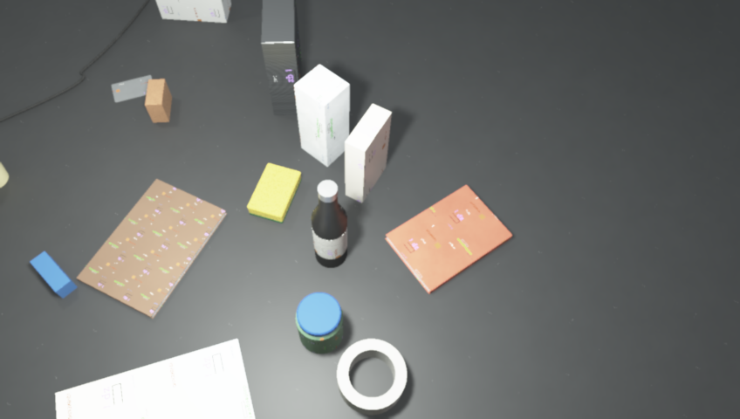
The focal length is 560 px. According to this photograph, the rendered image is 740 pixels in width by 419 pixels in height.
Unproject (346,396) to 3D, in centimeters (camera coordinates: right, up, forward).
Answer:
(-3.6, -29.3, 88.0)

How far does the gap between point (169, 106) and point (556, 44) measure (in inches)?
35.51

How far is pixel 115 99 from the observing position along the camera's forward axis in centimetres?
121.4

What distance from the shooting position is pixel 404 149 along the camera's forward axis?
1177mm

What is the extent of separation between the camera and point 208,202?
1.085 metres

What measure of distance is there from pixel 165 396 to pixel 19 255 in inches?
15.56

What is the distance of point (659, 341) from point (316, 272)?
62.1cm

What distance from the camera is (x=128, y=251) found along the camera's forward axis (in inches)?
40.50

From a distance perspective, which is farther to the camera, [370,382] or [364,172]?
[364,172]

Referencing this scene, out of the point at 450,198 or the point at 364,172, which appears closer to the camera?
the point at 364,172

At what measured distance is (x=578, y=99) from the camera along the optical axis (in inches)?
49.68

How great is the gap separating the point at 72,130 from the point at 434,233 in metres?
0.776

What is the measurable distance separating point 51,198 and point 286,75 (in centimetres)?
51.3

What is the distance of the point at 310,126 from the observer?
1.073m

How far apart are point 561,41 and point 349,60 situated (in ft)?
1.685

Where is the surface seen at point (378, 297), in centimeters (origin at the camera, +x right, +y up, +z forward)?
(1.5, -15.8, 101.4)

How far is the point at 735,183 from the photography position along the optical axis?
3.821 ft

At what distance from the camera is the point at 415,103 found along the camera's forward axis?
4.068ft

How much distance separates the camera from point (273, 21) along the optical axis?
3.468ft

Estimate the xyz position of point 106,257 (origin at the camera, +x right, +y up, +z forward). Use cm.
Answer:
(-47.9, -8.6, 102.2)

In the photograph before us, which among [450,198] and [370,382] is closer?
[370,382]
